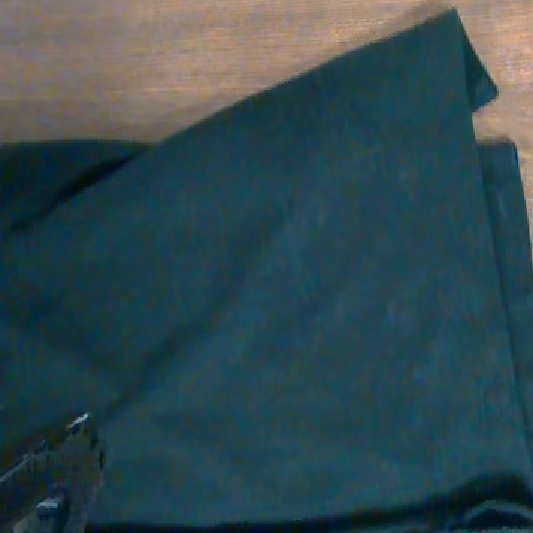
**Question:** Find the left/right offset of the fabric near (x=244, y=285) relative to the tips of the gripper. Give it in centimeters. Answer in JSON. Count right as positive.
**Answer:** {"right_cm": -4.3}

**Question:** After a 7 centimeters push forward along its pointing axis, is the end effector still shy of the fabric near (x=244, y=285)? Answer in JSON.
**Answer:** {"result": true}

